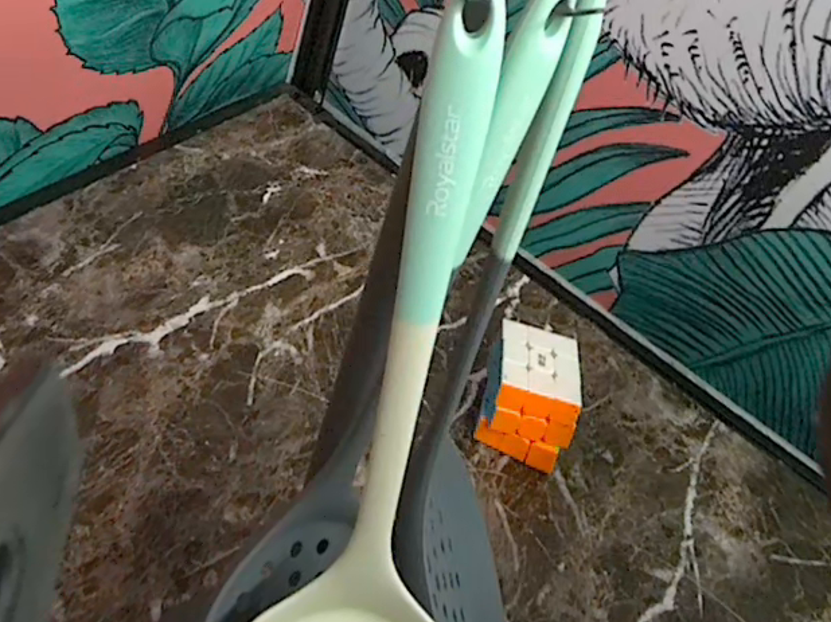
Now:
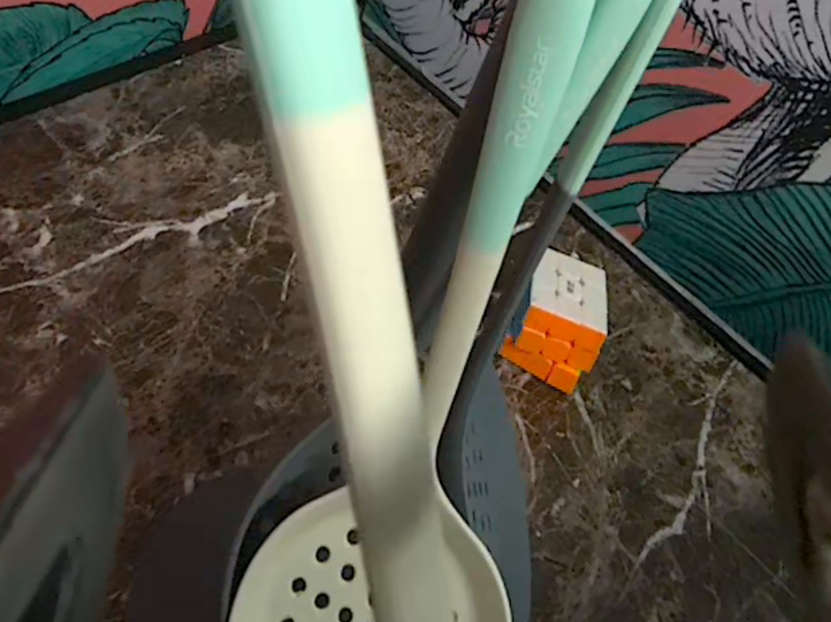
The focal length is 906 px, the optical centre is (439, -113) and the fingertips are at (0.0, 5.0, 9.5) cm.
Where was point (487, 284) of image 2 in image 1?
[425, 353]
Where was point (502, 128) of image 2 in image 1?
[423, 199]
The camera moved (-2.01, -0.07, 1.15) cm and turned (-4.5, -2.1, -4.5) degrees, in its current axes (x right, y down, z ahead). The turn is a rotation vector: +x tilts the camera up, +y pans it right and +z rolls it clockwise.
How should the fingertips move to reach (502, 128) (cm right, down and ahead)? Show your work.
Same point in image 1: (423, 199)
Lens distortion: small
With the camera's turn undone = (423, 199) rotated by (4.5, 2.1, 4.5) degrees = (435, 120)
Shift in x = 435 - 502 = -67 px
Pixels from centre = 435 - 439 = -4 px
Depth = (focal length × move right - pixels from centre × move ahead) / shift = (906 × (-2.01) - (-4) × 1.15) / (-67) = (-1821.06 - (-4.6)) / (-67) = -1816.46 / (-67) = 27.1 cm
Right of the camera ≈ 1.9 cm
Down from the camera ≈ 6.8 cm
From the fingertips = (right, down, depth) - fingertips = (1.9, 6.8, 27.1) - (0.0, 5.0, 9.5) = (1.9, 1.8, 17.6) cm
Between the fingers? no
